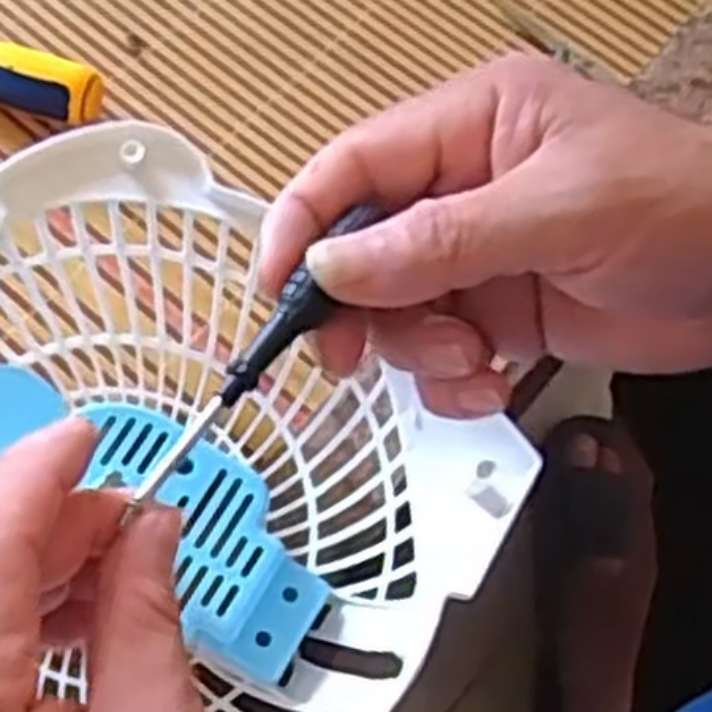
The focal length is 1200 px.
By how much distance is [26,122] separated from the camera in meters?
0.518

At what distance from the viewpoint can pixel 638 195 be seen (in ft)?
0.998

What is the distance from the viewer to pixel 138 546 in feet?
0.952

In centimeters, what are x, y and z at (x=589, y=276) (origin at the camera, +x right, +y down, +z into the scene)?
(5.8, -2.0, 31.4)

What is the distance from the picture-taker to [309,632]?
1.410 ft

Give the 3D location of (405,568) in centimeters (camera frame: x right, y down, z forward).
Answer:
(1.6, 7.1, 40.4)

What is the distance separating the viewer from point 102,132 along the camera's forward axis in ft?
1.357

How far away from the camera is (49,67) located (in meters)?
0.502

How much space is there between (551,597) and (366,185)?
62.2 cm

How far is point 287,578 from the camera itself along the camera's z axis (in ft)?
1.393

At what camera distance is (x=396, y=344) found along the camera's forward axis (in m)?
0.341

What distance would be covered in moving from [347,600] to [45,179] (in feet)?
0.605

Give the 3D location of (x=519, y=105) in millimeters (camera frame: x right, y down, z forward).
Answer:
(43, -67, 329)

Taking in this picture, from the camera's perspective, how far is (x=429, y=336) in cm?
33.8
